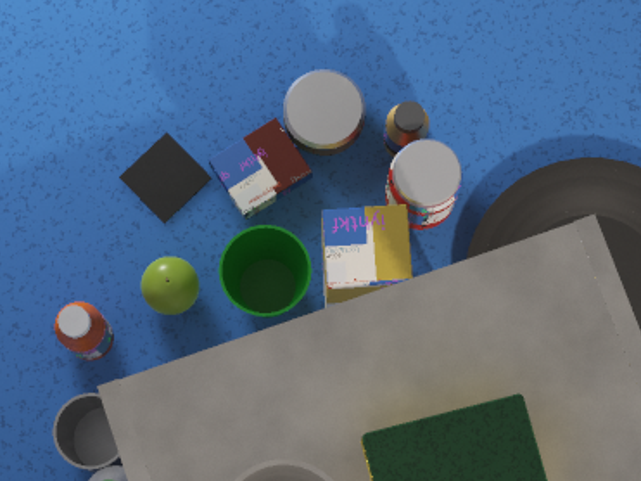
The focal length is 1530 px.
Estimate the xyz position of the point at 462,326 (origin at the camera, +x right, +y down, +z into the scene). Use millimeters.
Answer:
(83, 50, 901)

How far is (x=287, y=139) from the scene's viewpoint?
157.8 centimetres

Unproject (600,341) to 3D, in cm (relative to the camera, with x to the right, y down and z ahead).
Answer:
(16.3, 5.9, 90.0)

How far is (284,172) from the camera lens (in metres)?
1.571

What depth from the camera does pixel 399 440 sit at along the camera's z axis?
857mm

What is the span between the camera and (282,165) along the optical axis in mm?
1573

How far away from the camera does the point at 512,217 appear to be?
1.575m

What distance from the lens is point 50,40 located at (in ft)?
5.337

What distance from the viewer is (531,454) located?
2.807 ft

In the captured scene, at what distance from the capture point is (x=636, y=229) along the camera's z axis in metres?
1.584

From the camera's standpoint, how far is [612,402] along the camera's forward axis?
893 mm
